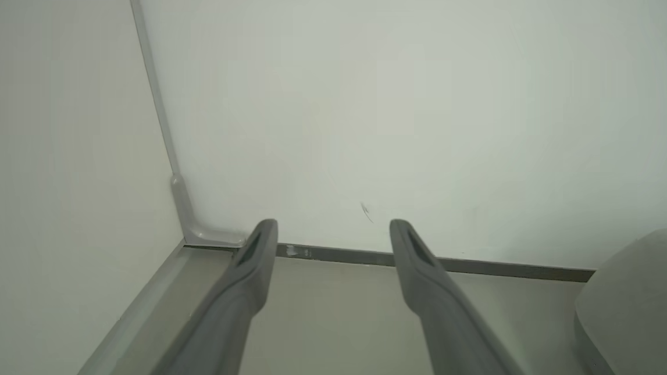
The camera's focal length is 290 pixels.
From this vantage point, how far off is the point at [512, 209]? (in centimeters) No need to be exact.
I'd say 69 cm.
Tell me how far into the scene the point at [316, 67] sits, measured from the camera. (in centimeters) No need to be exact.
The depth is 60 cm.
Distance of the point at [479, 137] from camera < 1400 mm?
Yep
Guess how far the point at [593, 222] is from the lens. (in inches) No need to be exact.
Looks like 27 in.
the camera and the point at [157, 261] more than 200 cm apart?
Nope
